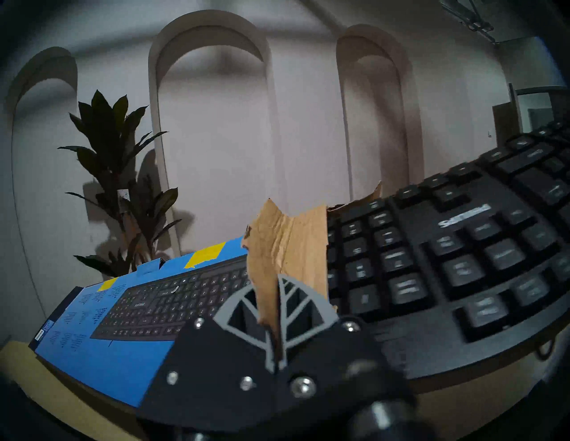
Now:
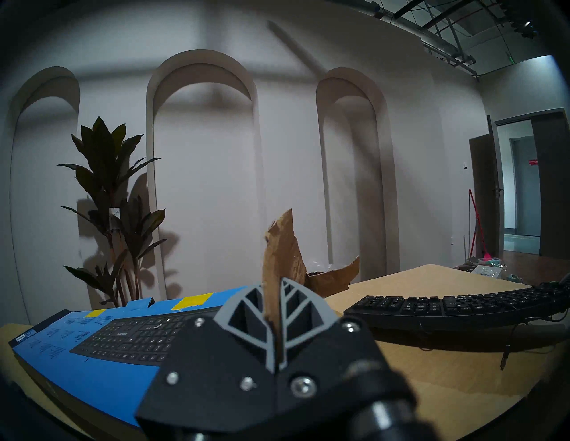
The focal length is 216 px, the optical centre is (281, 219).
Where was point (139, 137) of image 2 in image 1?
[143, 109]
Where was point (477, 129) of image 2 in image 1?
[498, 97]
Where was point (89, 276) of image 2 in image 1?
[102, 264]
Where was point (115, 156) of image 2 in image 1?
[118, 133]
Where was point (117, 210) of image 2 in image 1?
[126, 191]
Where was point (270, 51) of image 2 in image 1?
[283, 8]
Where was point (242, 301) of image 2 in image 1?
on the gripper
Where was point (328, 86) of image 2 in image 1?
[348, 45]
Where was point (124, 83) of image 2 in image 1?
[123, 53]
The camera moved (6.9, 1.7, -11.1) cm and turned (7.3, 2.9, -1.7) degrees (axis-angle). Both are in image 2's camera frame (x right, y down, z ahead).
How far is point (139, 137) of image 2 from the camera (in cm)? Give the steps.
In image 1: (143, 109)
Lens distortion: too large to triangulate
Depth by eye ≈ 113.8 cm
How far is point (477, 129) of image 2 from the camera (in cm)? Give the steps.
In image 1: (498, 97)
Lens distortion: too large to triangulate
Depth by eye ≈ 285.0 cm
